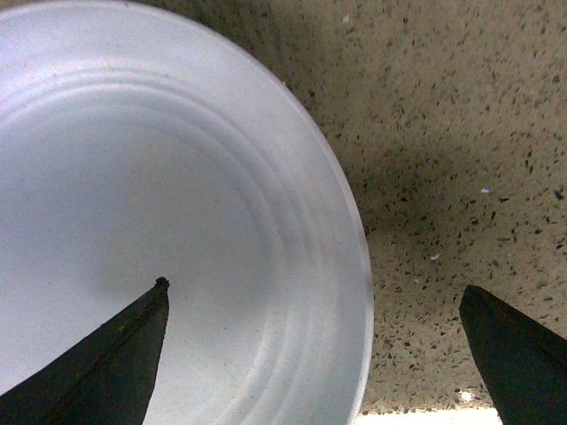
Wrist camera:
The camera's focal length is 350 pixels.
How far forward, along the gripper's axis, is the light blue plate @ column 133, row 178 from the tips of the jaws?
The gripper's remaining advance to be level with the light blue plate @ column 133, row 178 is 5.8 cm.
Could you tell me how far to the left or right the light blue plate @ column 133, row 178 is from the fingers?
Compared with the fingertips, the light blue plate @ column 133, row 178 sits off to the side by 7.0 cm to the left.
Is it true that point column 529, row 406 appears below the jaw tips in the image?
Yes.
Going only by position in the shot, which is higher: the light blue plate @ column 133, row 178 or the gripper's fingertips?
The light blue plate @ column 133, row 178 is higher in the shot.
